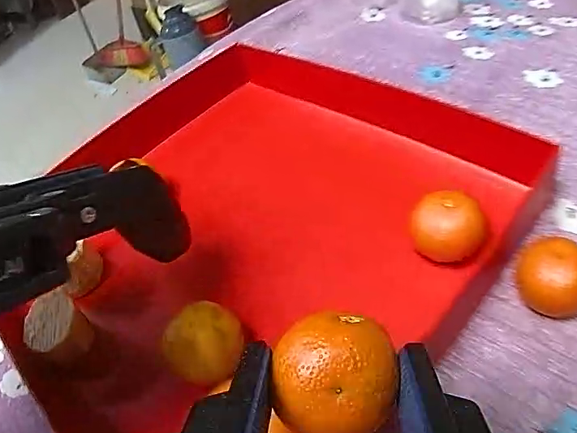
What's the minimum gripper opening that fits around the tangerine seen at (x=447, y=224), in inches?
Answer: Around 1.3 in
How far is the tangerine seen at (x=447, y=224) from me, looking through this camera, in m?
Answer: Around 0.203 m
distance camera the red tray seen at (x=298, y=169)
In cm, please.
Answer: Around 27.5 cm
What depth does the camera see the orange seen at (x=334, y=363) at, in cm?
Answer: Around 10.6 cm
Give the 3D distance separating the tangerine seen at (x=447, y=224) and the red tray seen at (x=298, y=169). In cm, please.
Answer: Around 10.3 cm
